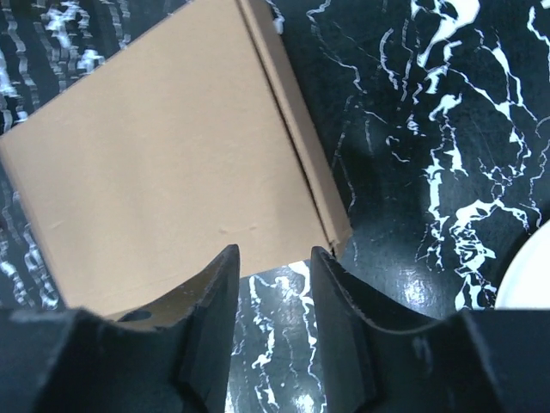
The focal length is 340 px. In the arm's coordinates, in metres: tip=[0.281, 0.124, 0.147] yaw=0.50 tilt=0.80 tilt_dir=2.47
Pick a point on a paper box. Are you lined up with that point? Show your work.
Paper box: pixel (163, 163)
Going straight down, the gripper lands at: (315, 226)
Error right in the image ≈ -0.112 m
Error up in the image ≈ 0.039 m
Image right, in the arm's axes = (cos(yaw), sin(yaw)) = (cos(0.50), sin(0.50)) = (0.878, 0.479)
Image up, in the arm's axes = (-sin(yaw), cos(yaw)) = (-0.479, 0.878)
Move = error right × image right + error up × image up = -0.112 × (0.878, 0.479) + 0.039 × (-0.479, 0.878) = (-0.117, -0.019) m
New position = tip + move = (0.281, 0.124) + (-0.117, -0.019) = (0.164, 0.105) m
Distance to move = √((-0.117)² + (-0.019)²) = 0.119 m
Lined up (within 0.02 m)? 0.119 ≥ 0.02, so no
